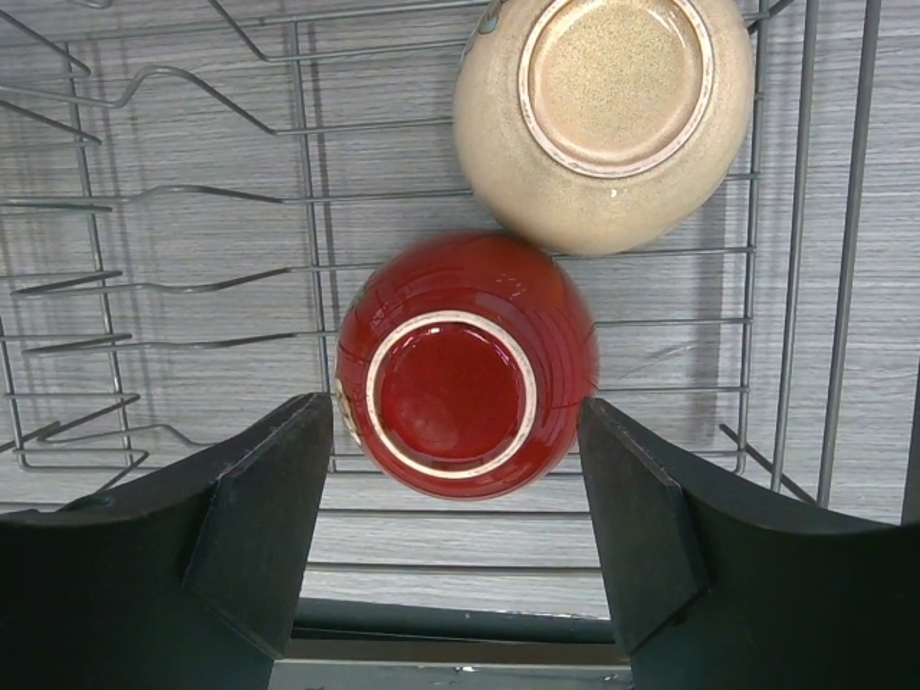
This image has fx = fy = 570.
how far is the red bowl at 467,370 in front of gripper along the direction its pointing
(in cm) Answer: 3 cm
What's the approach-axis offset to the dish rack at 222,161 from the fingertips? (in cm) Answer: 16 cm
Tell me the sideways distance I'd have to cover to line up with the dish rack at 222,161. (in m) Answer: Left 0.12 m
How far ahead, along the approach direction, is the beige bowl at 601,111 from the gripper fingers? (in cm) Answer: 8 cm
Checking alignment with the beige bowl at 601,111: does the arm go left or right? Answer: Right
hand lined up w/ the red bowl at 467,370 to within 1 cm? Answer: No
